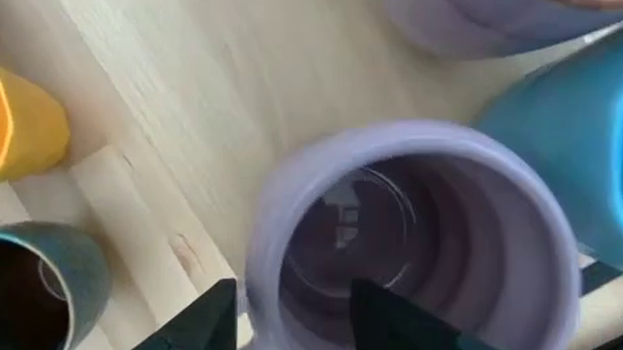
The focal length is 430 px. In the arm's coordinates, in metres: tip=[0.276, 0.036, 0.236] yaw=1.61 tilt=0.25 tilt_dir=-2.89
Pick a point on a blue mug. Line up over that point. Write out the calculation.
Blue mug: pixel (588, 119)
Where the gripper would land: (292, 246)
Error right in the image ≈ 0.079 m
Error up in the image ≈ 0.046 m
Image right, in the arm's axes = (cos(yaw), sin(yaw)) = (cos(1.61), sin(1.61)) = (-0.039, 0.999)
Image up, in the arm's axes = (-sin(yaw), cos(yaw)) = (-0.999, -0.039)
Move = error right × image right + error up × image up = 0.079 × (-0.039, 0.999) + 0.046 × (-0.999, -0.039) = (-0.049, 0.077) m
Target = tip + move = (0.276, 0.036) + (-0.049, 0.077) = (0.227, 0.113) m
Length of the move = √((-0.049)² + 0.077²) = 0.091 m
Already lined up (within 0.02 m)? 0.091 ≥ 0.02, so no
